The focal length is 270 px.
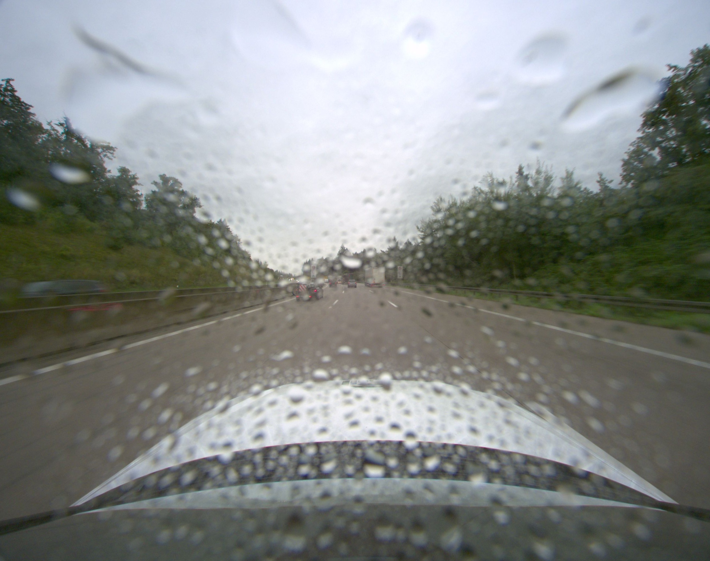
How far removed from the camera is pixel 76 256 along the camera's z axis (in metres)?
32.9

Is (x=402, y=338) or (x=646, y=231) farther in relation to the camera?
(x=646, y=231)

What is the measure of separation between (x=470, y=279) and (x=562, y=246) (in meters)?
9.69

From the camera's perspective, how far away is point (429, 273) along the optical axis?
5147 centimetres

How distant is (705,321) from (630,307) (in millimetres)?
2272

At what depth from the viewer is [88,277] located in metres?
30.0

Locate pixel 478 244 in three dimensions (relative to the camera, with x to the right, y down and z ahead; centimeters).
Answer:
(1540, -440, 3438)

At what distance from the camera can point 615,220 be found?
15728 millimetres

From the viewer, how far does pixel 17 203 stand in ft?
102

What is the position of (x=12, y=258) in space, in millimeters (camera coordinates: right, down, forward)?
(-34008, -1969, 25974)

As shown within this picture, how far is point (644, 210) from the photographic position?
48.1 feet

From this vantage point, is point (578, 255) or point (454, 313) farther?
point (578, 255)

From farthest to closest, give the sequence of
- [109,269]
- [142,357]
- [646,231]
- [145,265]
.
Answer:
[145,265] → [109,269] → [646,231] → [142,357]

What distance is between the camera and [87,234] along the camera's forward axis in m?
40.2

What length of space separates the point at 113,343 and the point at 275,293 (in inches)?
435

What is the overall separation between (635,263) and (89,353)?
21.5m

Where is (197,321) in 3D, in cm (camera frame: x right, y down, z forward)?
(-652, 169, 1066)

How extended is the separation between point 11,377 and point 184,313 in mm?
6108

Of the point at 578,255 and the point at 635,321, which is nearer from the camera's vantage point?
the point at 635,321

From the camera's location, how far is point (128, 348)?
249 inches

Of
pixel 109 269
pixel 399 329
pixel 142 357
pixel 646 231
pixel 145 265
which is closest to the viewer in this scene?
pixel 142 357

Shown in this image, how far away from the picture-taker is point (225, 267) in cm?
7398

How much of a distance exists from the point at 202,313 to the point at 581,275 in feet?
69.1
